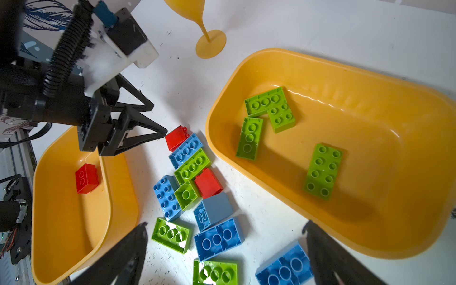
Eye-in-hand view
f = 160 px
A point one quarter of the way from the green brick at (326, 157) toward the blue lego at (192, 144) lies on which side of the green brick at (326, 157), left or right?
Left
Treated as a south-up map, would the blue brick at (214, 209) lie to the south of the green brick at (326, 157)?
No
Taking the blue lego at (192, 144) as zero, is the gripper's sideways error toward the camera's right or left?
Right
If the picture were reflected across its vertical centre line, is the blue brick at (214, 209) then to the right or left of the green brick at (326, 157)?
Right
